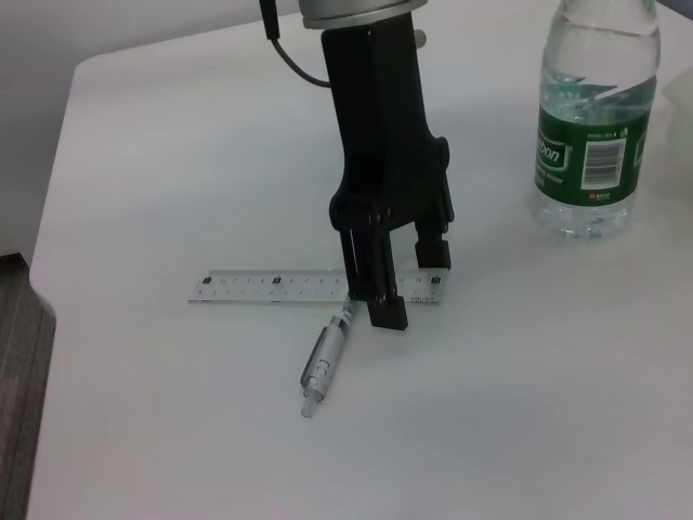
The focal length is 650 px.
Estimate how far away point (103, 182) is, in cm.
52.7
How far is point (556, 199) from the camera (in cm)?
38.9
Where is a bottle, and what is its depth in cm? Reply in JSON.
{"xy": [600, 65], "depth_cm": 33.3}
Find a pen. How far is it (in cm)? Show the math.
Location: (318, 373)
Edges: (312, 352), (337, 362)
Apparent size = sqrt((337 - 312)^2 + (362 - 352)^2) = 27 px
Real size: about 1.4 cm
Depth = focal length * real size / apparent size = 650 * 1.4 / 27 = 33.7 cm
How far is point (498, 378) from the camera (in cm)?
33.0
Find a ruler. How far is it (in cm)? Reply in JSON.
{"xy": [422, 286], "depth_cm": 38.1}
